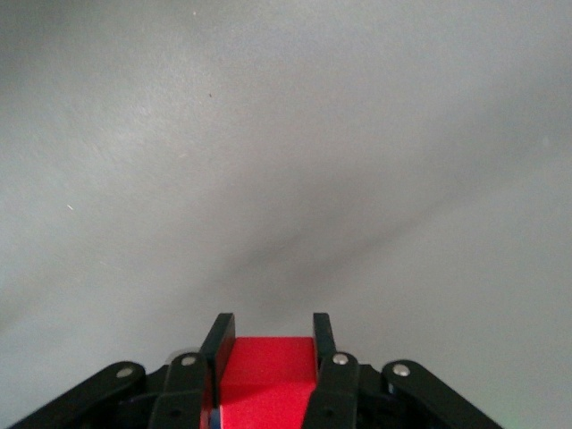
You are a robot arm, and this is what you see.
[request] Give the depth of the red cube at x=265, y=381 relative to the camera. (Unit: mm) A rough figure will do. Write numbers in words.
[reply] one hundred twenty-five millimetres
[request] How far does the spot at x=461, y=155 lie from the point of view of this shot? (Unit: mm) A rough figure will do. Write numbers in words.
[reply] three hundred one millimetres
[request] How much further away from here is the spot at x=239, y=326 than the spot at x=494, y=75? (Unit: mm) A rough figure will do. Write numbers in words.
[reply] one hundred thirty-one millimetres
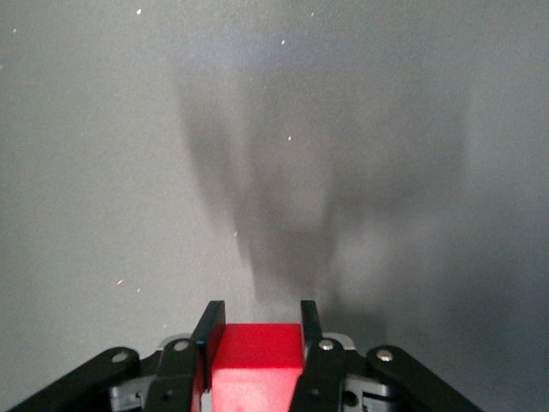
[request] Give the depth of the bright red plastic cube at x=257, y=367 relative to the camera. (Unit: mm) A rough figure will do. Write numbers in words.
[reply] one hundred seventeen millimetres
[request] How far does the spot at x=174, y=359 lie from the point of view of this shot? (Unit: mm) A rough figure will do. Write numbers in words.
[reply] one hundred nine millimetres
